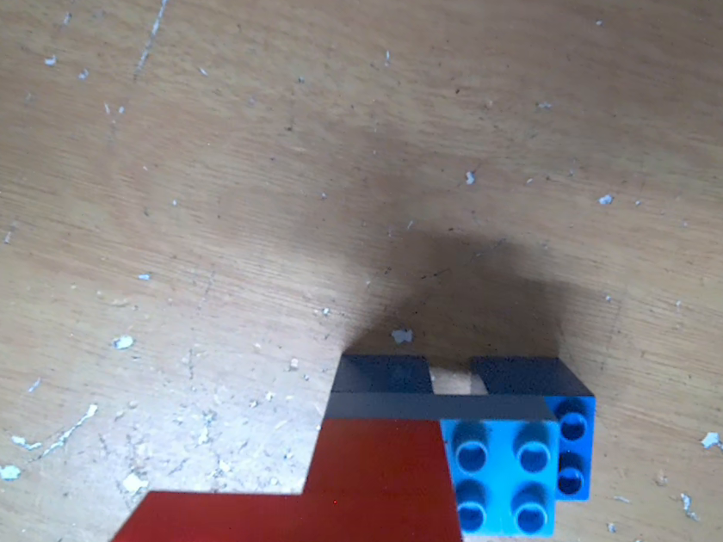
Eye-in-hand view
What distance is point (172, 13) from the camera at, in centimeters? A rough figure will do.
19 centimeters.

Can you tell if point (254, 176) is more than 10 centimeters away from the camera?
Yes.

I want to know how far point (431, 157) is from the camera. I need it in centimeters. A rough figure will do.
20 centimeters.

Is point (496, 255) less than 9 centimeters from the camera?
No.

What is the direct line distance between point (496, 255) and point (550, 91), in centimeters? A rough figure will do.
5 centimeters.

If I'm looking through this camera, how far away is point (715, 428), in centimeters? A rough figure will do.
21 centimeters.

